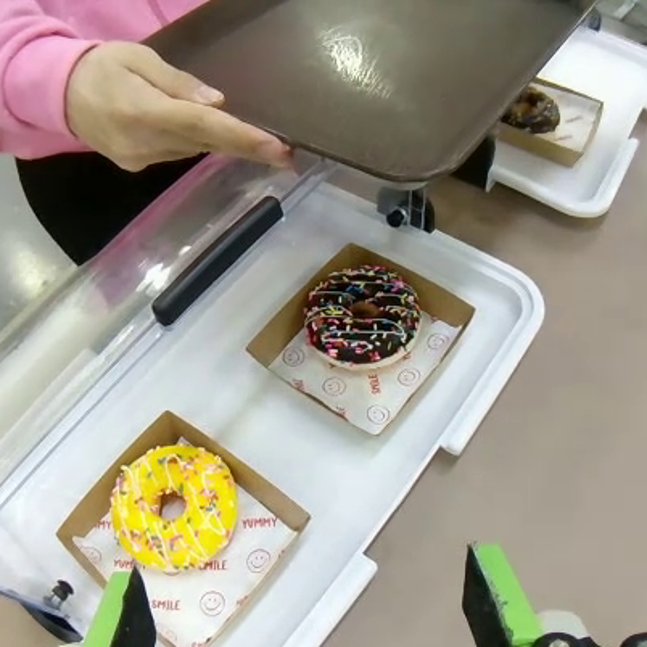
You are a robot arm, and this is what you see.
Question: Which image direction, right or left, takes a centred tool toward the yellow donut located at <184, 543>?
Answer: Left.

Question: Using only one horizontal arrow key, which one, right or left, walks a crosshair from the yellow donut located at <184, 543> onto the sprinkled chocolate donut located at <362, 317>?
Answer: Right.

